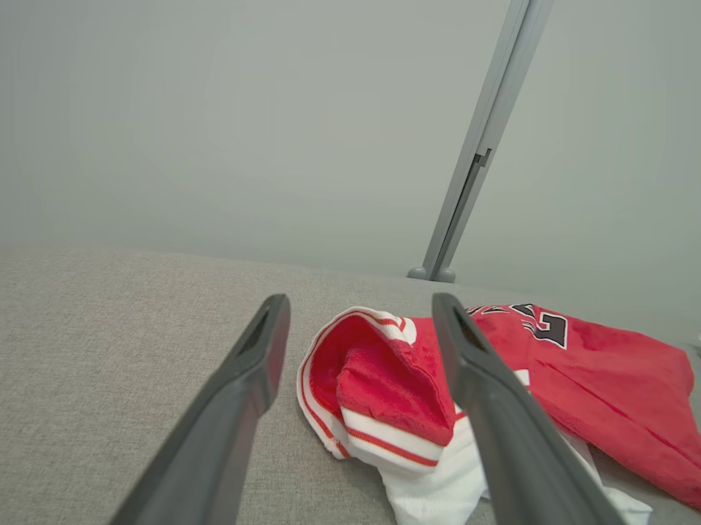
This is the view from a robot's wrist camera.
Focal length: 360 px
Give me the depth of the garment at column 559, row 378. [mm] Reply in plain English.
246 millimeters.
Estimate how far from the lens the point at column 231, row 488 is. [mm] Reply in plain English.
The point at column 231, row 488 sits about 63 millimeters away.
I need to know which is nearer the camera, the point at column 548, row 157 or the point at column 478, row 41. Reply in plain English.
The point at column 478, row 41, I think.
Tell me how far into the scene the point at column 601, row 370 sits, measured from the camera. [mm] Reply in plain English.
Looks like 259 millimeters.
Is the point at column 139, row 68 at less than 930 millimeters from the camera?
Yes.
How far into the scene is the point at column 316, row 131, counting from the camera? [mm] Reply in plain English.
Close to 623 millimeters.
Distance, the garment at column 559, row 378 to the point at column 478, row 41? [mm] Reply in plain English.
~548 millimeters
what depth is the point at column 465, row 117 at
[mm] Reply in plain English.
The depth is 627 millimeters.
